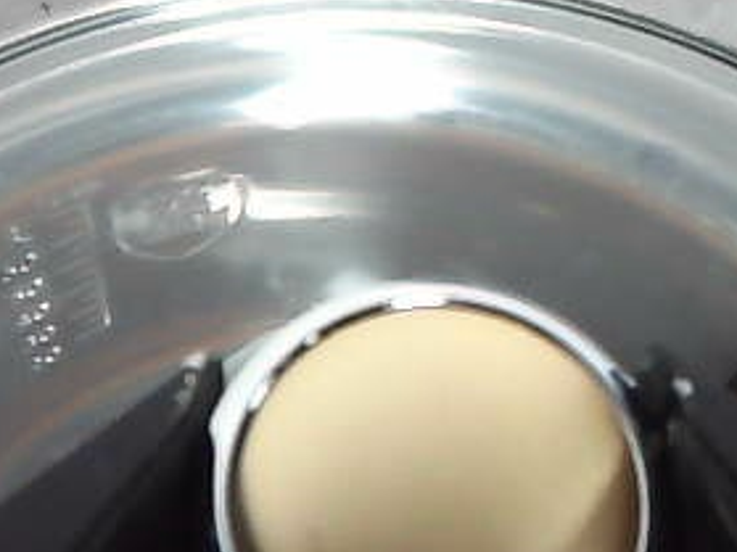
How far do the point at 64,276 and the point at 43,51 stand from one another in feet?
0.126

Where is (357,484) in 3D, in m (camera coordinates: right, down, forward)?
(-0.001, 0.020, 0.122)

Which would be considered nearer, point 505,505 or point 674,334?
point 505,505

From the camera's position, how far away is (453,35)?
203 millimetres

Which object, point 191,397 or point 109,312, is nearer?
point 191,397

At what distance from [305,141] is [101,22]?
0.133 feet

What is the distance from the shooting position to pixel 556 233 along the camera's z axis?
0.639 ft

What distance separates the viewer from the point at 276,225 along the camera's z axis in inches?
7.81

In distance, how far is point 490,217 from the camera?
197mm

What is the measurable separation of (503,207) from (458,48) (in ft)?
0.095

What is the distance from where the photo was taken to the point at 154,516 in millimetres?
112

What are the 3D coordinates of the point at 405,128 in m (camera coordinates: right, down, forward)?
(0.006, -0.025, 0.201)

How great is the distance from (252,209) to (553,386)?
3.31 inches

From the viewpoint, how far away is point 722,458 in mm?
107

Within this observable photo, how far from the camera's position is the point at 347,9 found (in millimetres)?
206

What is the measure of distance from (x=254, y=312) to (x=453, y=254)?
3.3 cm

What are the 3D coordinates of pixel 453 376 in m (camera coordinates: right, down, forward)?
(0.009, 0.011, 0.128)

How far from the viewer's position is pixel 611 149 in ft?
0.638

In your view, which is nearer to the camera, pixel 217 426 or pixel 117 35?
pixel 217 426

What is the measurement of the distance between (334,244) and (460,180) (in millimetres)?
24

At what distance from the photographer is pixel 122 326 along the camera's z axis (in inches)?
7.61
